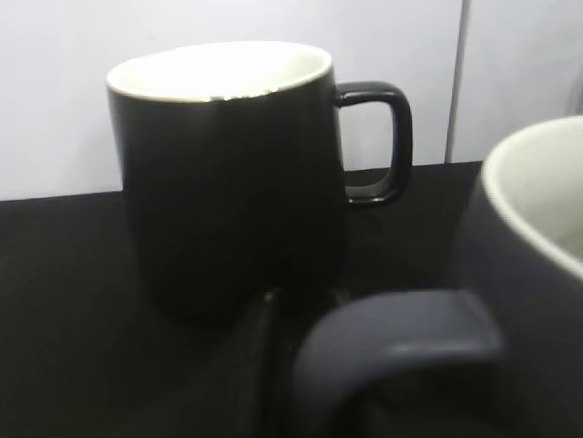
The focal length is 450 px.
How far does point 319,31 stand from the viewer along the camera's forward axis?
0.227m

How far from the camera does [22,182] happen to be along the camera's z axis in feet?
0.823

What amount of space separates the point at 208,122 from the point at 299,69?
6.0 centimetres

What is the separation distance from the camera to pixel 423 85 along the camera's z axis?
0.803 ft

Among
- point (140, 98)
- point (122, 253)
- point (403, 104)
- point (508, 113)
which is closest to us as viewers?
point (140, 98)

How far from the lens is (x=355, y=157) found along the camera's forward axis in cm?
26.1

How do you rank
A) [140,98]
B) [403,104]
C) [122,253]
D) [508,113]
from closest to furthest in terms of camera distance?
[140,98] → [403,104] → [122,253] → [508,113]

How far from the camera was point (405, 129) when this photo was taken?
172mm

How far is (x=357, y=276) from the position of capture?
0.179 m

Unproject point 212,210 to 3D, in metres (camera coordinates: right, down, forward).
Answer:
(-0.024, 0.002, 0.138)

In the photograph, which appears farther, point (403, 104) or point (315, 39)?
point (315, 39)

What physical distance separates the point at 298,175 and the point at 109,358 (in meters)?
0.087

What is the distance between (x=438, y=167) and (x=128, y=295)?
18.1 cm

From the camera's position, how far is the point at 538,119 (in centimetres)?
26.1

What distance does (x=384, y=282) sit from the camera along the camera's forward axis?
0.175 m

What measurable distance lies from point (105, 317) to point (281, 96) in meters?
0.105

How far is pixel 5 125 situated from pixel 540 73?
0.288m

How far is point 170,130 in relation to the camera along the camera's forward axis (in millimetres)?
129

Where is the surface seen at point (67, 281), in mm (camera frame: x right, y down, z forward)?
(-92, 32, 187)

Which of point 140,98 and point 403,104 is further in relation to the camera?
point 403,104

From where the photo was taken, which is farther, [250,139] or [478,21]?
[478,21]

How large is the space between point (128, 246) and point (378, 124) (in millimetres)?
147

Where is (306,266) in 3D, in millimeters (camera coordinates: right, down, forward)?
(5, 22, 158)
